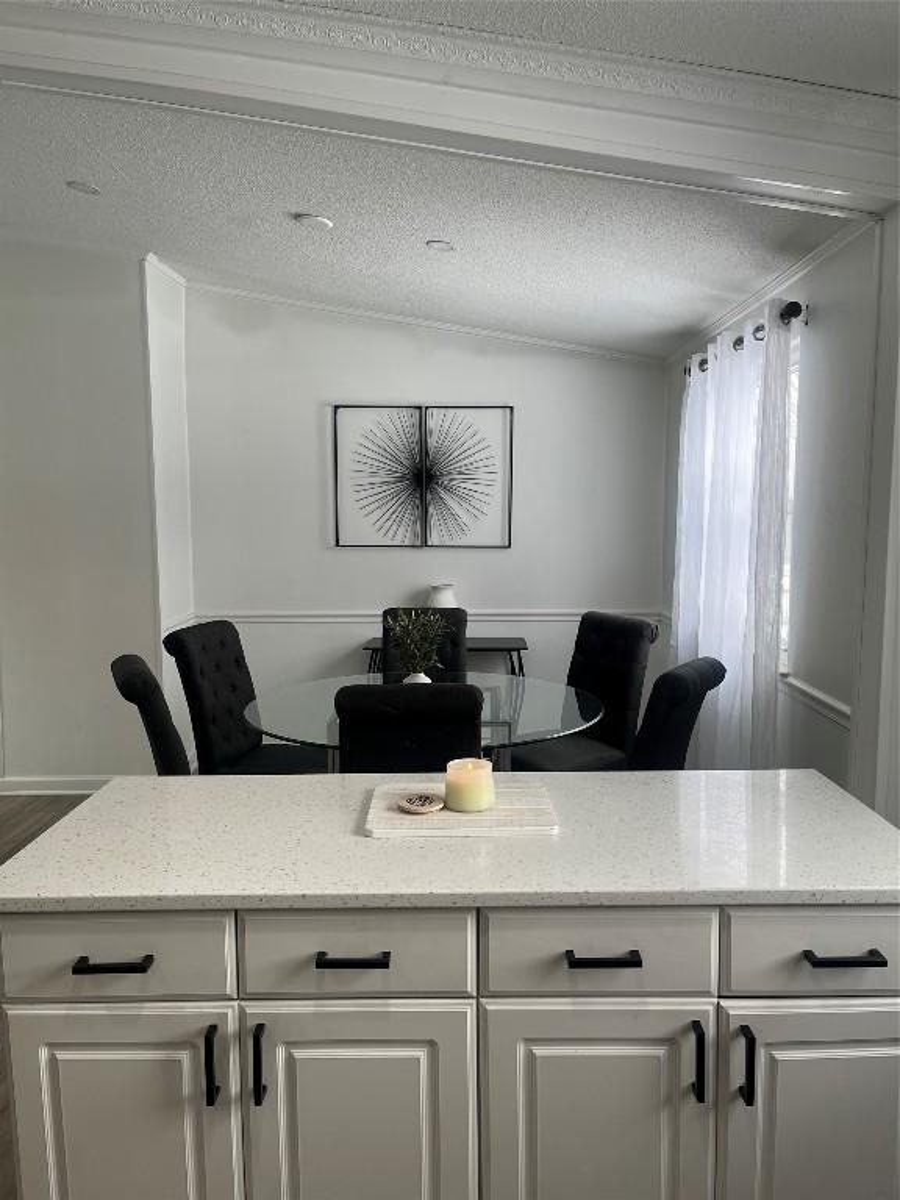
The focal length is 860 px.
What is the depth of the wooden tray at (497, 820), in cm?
163.2
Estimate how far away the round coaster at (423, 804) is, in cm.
169.3
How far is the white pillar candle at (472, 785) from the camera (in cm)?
169.2
